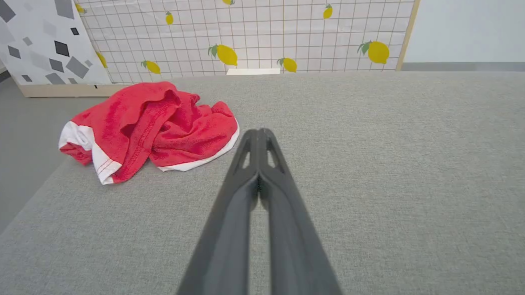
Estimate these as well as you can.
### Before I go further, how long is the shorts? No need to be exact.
233 millimetres

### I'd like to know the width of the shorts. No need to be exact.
111 millimetres

